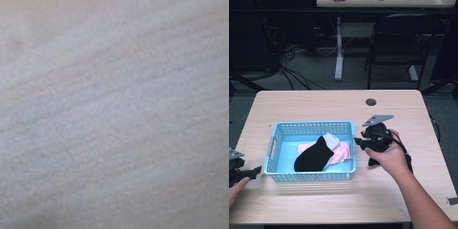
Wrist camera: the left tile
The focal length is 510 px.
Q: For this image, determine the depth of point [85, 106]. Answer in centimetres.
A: About 13.8 cm.
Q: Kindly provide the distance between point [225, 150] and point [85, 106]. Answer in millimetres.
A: About 39 mm.
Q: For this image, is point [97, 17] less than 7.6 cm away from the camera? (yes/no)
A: No.
